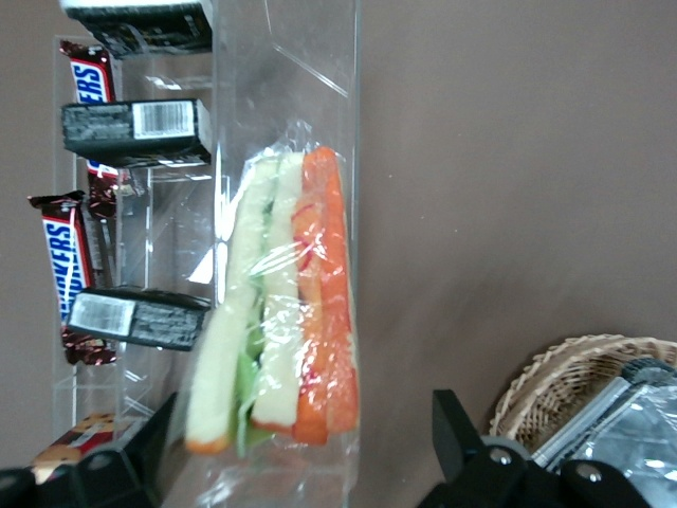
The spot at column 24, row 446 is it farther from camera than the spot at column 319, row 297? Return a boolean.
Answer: True
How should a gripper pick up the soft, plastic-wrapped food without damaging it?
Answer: Close on it gently with light, even pressure so that the bread and filling aren't squashed.
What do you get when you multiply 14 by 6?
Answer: Multiplying 14 by 6 gives 84.
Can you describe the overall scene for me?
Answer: A clear plastic organizer on a plain brownish surface holds a wrapped sandwich, Snickers bars and small dark boxes with barcodes. A woven basket containing something in shiny clear packaging sits at the lower right. Black gripper parts show along the bottom edge.
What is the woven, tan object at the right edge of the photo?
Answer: A wicker basket
